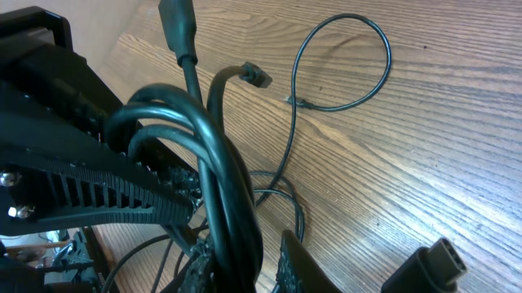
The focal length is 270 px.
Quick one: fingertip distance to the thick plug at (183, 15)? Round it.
8 cm.
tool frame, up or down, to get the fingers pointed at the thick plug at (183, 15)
Up.
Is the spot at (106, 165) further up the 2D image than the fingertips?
Yes.
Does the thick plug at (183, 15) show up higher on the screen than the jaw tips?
Yes.
